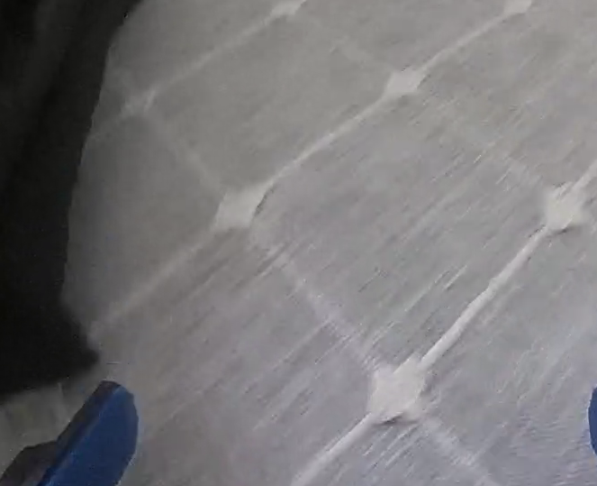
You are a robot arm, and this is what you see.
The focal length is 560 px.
The point at [9, 359] — depth in meters? Format: JSON
Answer:
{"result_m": 0.131}
Verify: the point at [548, 45] has smaller depth from the camera than the point at [570, 397]. Format: JSON
Answer:
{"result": false}
Which is the more distant of the point at [37, 151] and the point at [576, 250]? Format: JSON
Answer:
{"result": "point at [37, 151]"}
I'd like the distance from the camera to the point at [586, 202]. Measure in meters. Format: JSON
Answer:
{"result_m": 0.137}
